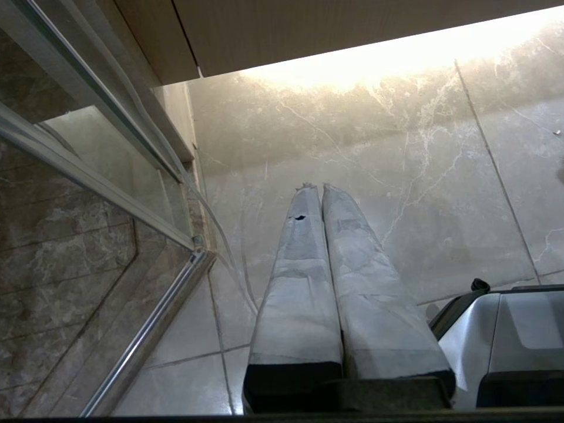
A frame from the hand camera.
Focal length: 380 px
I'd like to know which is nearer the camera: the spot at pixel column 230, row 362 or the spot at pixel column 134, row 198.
The spot at pixel column 134, row 198.
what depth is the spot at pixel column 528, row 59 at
Approx. 79.4 cm.
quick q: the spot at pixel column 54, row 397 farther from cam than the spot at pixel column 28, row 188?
No.
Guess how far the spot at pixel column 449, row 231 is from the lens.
Approx. 70.2 cm.
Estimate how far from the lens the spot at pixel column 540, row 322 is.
Approx. 42.7 cm.
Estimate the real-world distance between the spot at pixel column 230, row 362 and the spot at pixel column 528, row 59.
Approx. 85.9 cm.
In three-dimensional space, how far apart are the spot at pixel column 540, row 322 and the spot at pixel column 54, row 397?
Approx. 71.9 cm.
